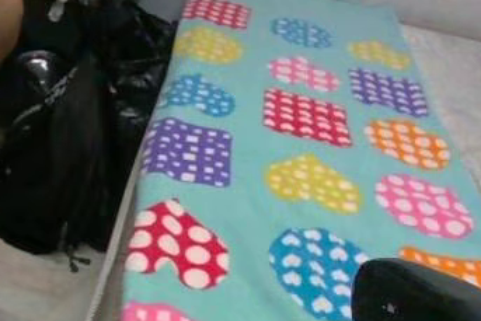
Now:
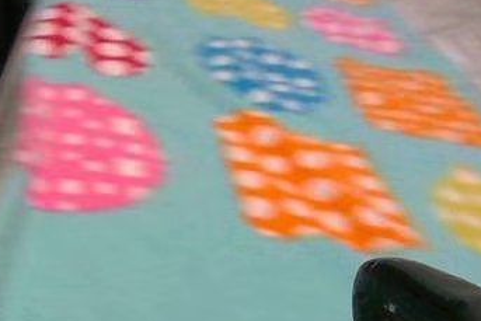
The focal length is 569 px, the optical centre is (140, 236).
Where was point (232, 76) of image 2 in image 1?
[299, 279]
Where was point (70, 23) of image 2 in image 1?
[163, 228]
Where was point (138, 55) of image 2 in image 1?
[219, 259]
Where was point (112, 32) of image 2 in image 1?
[198, 233]
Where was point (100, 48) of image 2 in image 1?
[186, 255]
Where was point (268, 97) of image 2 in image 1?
[329, 304]
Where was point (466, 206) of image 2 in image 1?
out of view
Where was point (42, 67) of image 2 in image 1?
[138, 286]
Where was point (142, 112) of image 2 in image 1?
out of view
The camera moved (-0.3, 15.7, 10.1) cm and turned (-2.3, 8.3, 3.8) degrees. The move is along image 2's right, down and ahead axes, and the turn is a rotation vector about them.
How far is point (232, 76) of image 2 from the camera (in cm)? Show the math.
Same point in image 1: (299, 279)
Lens distortion: small
Corrected for the turn = (299, 279) rotated by (2.3, -8.3, -3.8) degrees = (215, 248)
Disparity in y = 248 - 76 = 172 px
Pixels from centre = 248 - 236 = 12 px
Depth = (focal length * move down - pixels from centre * move ahead) / disparity = (569 * 15.7 - 12 * 10.1) / 172 = (8933.3 - 121.2) / 172 = 8812.1 / 172 = 51.2 cm
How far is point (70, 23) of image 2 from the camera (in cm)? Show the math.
Same point in image 1: (163, 228)
Lens distortion: small
Corrected for the turn = (163, 228) rotated by (2.3, -8.3, -3.8) degrees = (79, 206)
Disparity in y = 206 - 23 = 183 px
Pixels from centre = 206 - 236 = -30 px
Depth = (focal length * move down - pixels from centre * move ahead) / disparity = (569 * 15.7 - (-30) * 10.1) / 183 = (8933.3 - (-303)) / 183 = 9236.3 / 183 = 50.5 cm
